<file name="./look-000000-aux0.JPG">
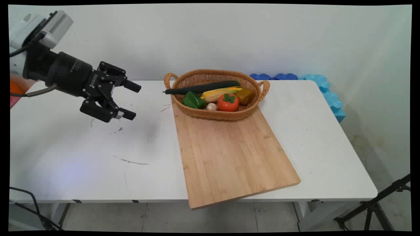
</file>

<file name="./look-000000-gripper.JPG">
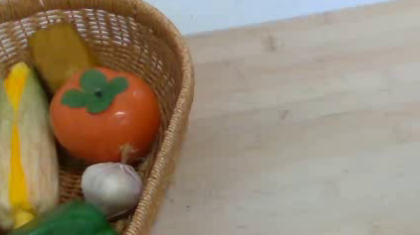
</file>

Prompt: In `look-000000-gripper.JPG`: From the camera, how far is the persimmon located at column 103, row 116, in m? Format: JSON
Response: {"result_m": 0.497}

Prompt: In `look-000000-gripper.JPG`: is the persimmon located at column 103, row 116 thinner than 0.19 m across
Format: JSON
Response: {"result": true}

